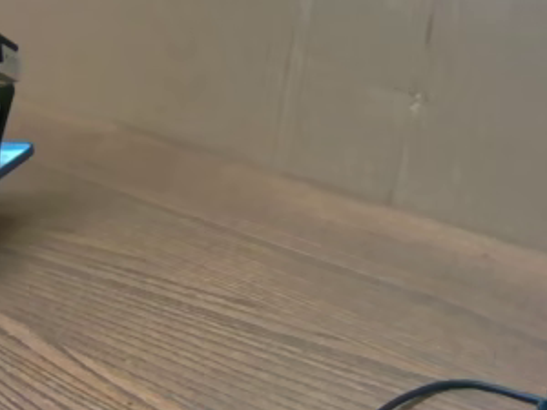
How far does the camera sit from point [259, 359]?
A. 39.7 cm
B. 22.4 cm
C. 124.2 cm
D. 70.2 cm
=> A
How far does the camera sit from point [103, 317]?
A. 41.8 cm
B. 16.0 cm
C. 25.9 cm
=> A
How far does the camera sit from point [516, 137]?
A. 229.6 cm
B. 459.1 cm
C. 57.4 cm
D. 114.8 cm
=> C
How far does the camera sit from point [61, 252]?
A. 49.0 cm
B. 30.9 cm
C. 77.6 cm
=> A
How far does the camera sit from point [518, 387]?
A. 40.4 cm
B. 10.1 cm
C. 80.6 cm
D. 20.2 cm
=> A
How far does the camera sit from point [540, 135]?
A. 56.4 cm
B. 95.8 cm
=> A
